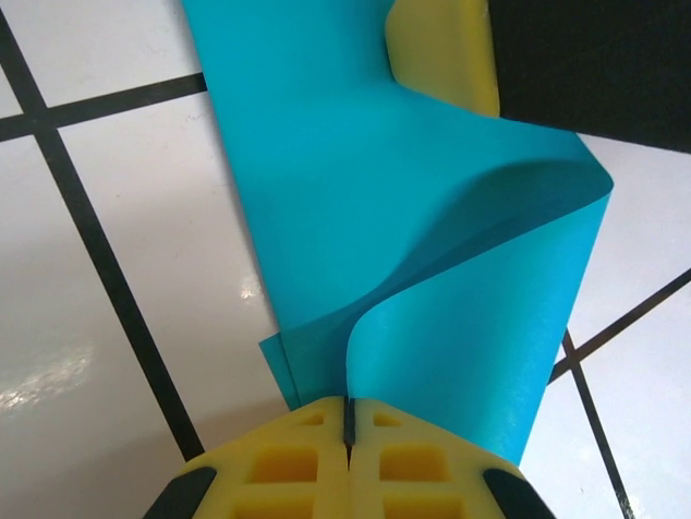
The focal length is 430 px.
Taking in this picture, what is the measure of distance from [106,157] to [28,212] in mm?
17

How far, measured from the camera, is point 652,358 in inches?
5.43

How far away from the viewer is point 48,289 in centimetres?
7.7

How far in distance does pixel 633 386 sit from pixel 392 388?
3.46 inches

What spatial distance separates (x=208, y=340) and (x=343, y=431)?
3.3 cm

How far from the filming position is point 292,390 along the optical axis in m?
0.093

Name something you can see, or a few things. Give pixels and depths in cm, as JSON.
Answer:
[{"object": "sheet", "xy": [356, 195], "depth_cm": 10.0}]

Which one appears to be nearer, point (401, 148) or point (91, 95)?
point (91, 95)

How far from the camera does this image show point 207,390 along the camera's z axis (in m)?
0.087

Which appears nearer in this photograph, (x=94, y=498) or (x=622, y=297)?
(x=94, y=498)

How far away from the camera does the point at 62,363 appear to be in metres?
0.077

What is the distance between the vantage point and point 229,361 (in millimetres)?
89

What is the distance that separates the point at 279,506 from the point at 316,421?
0.076 feet

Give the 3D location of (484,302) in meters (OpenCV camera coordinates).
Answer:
(0.034, 0.011, 0.106)

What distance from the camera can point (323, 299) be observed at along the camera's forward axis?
0.314 feet

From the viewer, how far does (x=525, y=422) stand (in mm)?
109

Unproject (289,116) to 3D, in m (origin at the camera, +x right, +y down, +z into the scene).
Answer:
(-0.012, -0.032, 0.095)
